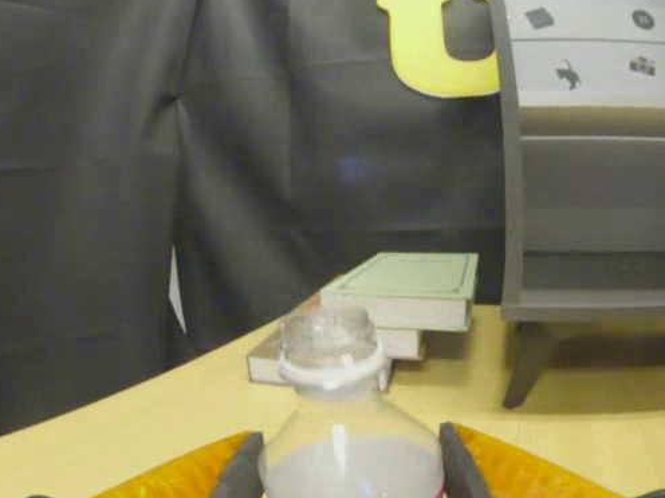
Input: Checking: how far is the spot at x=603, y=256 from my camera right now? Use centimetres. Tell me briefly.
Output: The depth of the spot at x=603, y=256 is 54.6 centimetres.
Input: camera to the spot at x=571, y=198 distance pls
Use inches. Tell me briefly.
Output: The estimated depth of the spot at x=571, y=198 from the camera is 22.7 inches.
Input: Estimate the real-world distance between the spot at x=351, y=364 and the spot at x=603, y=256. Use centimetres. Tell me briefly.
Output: Going straight from the spot at x=351, y=364 to the spot at x=603, y=256 covers 59.1 centimetres.
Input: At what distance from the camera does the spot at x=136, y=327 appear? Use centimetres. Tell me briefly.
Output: The camera sees the spot at x=136, y=327 at a depth of 86.9 centimetres.
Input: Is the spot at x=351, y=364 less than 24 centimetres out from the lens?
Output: yes
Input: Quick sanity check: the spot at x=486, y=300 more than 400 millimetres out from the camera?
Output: yes
